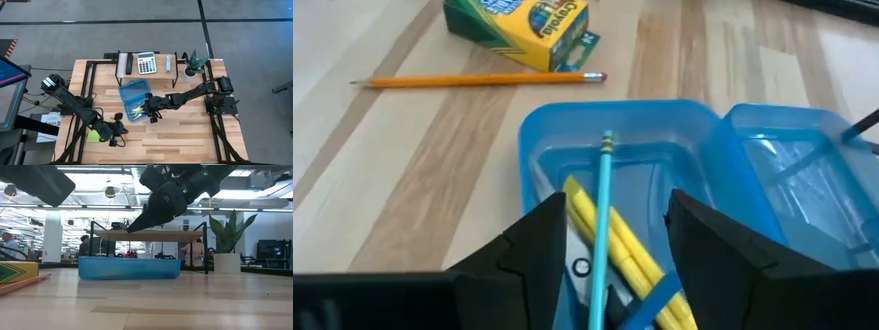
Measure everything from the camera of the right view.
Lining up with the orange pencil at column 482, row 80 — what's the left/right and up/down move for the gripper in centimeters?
9.1 left / 1.9 up
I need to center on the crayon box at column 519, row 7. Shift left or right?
left
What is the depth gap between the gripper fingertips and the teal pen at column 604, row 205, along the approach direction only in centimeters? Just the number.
7.6
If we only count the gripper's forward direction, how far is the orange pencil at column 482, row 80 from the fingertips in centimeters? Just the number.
16.1
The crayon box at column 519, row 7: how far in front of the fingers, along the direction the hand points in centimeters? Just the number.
19.7
